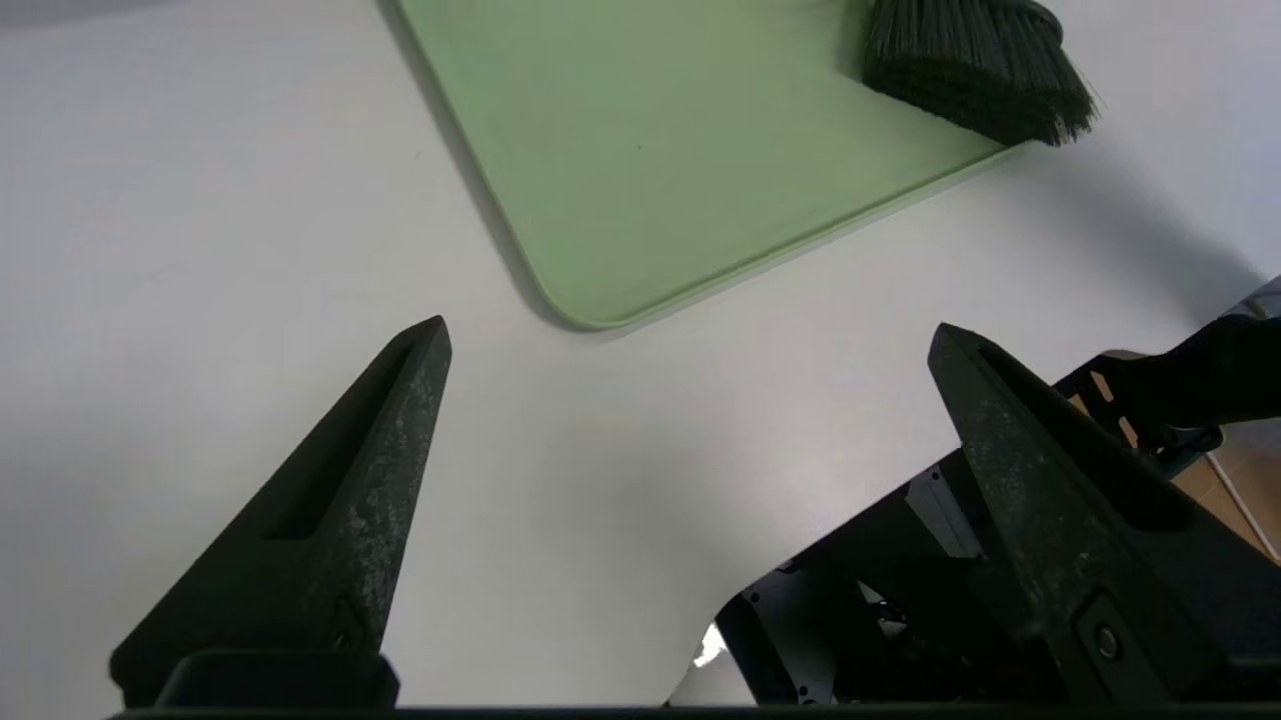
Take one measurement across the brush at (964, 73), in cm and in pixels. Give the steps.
Real span ≈ 12.3 cm
Opposite edges: (863, 73), (1076, 73)
Span in pixels = 1076 − 863 = 213 px
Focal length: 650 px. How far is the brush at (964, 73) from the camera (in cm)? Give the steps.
Depth = focal length × real span ÷ span in pixels = 650 × 12.3 ÷ 213 = 37.5 cm
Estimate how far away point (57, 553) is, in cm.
24.1
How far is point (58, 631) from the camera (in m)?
0.24
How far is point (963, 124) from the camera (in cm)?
41.4
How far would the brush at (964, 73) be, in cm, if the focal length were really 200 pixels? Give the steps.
Depth = focal length × real span ÷ span in pixels = 200 × 12.3 ÷ 213 = 11.5 cm
